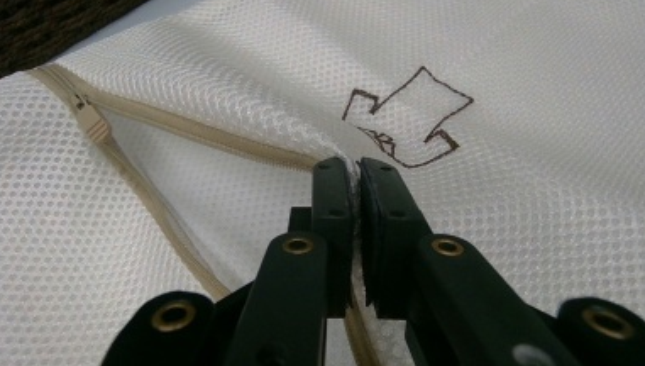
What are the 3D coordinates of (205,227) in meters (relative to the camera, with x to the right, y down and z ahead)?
(-0.052, 0.020, 0.162)

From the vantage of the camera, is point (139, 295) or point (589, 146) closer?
point (139, 295)

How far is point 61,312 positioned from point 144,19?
18.4 cm

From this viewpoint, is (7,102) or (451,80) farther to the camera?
(451,80)

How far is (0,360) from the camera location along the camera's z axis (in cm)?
13.0

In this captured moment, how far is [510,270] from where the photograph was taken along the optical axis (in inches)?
5.03

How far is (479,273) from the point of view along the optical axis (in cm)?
6.5

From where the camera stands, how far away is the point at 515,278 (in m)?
0.126

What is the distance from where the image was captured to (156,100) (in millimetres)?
152

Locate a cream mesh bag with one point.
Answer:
(510,209)

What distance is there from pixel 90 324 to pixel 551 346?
0.157 m

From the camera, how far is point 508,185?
0.153 meters

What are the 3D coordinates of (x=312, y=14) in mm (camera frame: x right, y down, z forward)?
(-6, -105, 227)

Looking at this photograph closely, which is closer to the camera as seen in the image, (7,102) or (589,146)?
(7,102)

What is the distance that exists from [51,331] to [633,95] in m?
0.307

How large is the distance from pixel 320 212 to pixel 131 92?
0.400 ft

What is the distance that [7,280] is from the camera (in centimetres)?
14.6

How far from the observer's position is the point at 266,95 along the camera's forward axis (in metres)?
0.144
